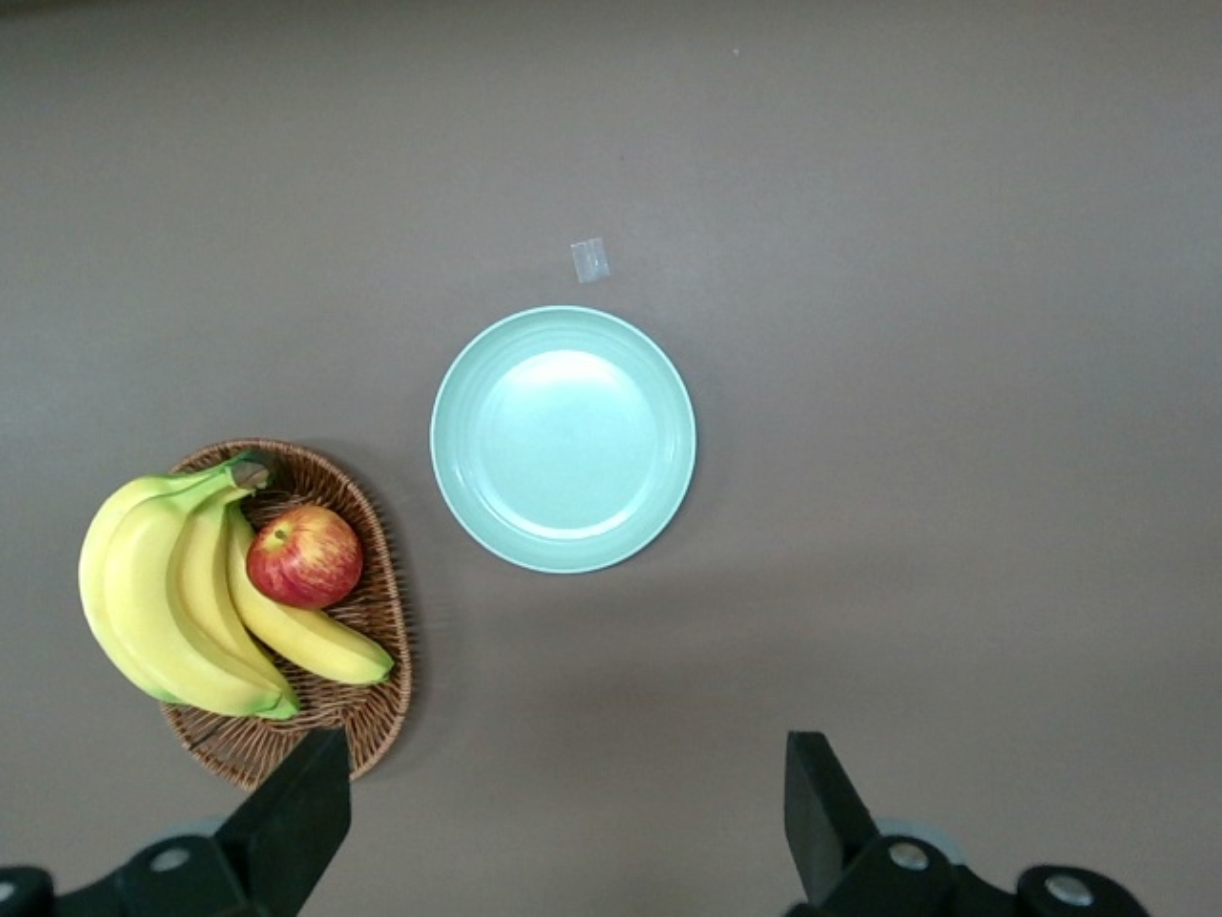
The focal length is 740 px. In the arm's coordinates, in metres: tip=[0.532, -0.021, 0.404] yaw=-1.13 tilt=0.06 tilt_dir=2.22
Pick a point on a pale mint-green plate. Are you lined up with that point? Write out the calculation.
Pale mint-green plate: pixel (562, 438)
Going straight down, the gripper lands at: (635, 495)
Offset right in the picture ≈ -0.056 m
Offset up in the picture ≈ 0.044 m
Picture right, in the arm's axes = (cos(yaw), sin(yaw)) = (cos(-1.13), sin(-1.13)) = (0.427, -0.904)
Picture up, in the arm's axes = (-sin(yaw), cos(yaw)) = (0.904, 0.427)
Move = offset right × picture right + offset up × picture up = -0.056 × (0.427, -0.904) + 0.044 × (0.904, 0.427) = (0.016, 0.069) m
Goal = tip + move = (0.532, -0.021) + (0.016, 0.069) = (0.548, 0.048) m
Length of the move = √(0.016² + 0.069²) = 0.071 m
Lined up (within 0.02 m)? 0.071 ≥ 0.02, so no
